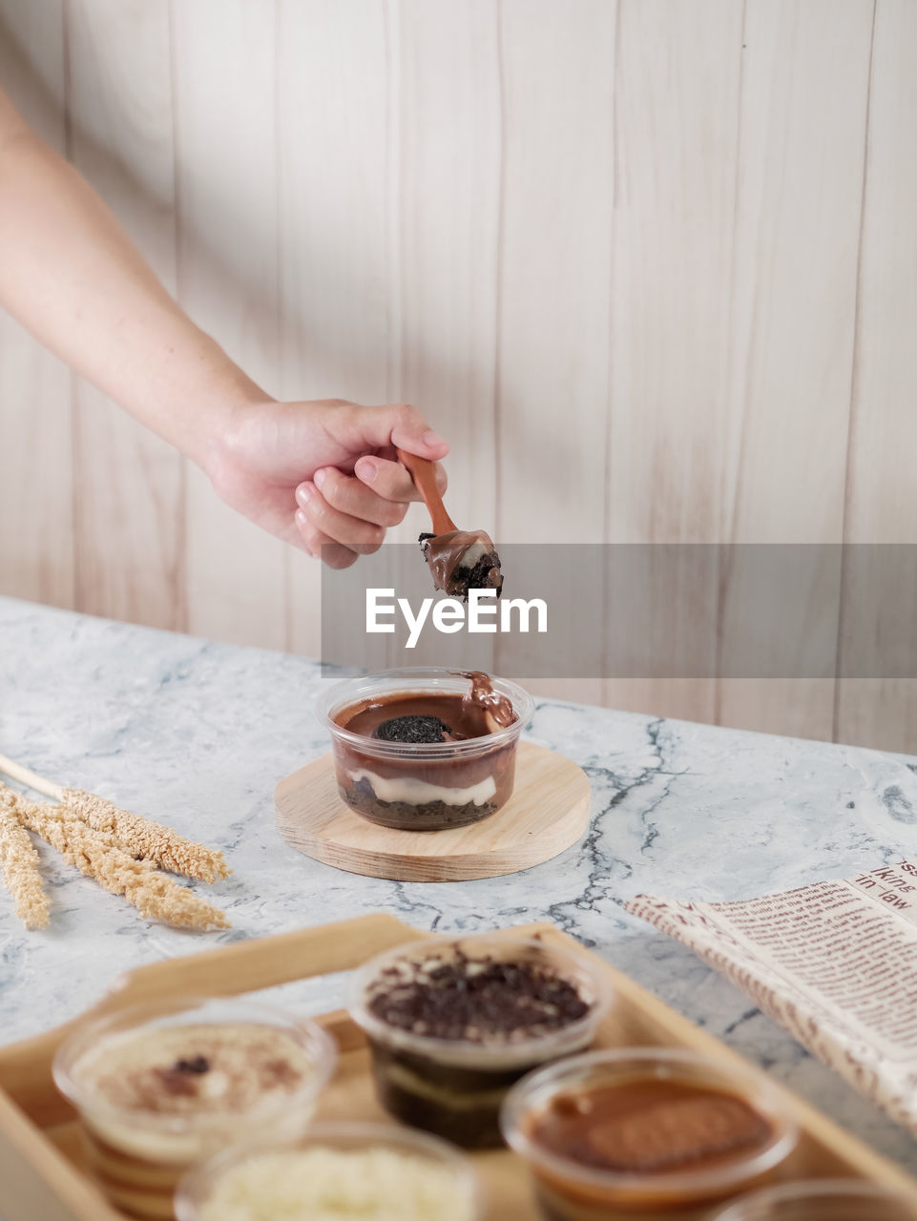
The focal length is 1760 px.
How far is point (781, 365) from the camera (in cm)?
111.2
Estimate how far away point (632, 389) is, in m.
1.162
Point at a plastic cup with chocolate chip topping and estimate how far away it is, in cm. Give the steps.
Position in the image: (470, 1024)
Endpoints: (372, 1065), (602, 975)
Span in the image = sqrt((602 - 372)^2 + (1065 - 975)^2) = 247 px
Real span ≈ 9.3 cm
Depth = focal length * real span / span in the image = 1760 * 9.3 / 247 = 66.3 cm
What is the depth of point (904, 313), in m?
1.070
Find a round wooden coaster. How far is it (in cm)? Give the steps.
Position in the image: (447, 850)
Endpoints: (281, 833), (586, 818)
Span in the image = sqrt((586 - 281)^2 + (833 - 818)^2) = 305 px
Real span ≈ 15.2 cm
Depth = focal length * real span / span in the image = 1760 * 15.2 / 305 = 87.7 cm
